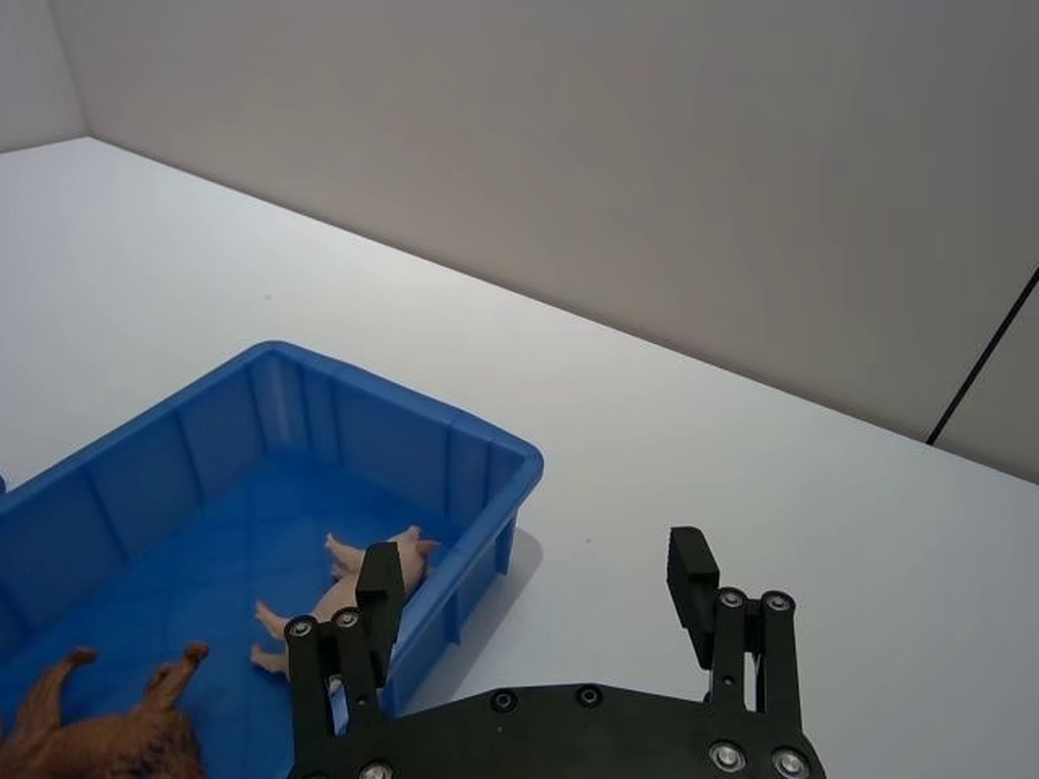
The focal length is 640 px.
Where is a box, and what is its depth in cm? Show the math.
Pixel: (471, 463)
Edges: (195, 715), (315, 353)
Span in pixels = √((315 − 195)² + (715 − 353)²) = 381 px
Actual span ≈ 18.0 cm
Depth = focal length × actual span / span in pixels = 640 × 18.0 / 381 = 30.2 cm
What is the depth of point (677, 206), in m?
0.478
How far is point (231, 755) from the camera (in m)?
0.252
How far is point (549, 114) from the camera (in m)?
0.492
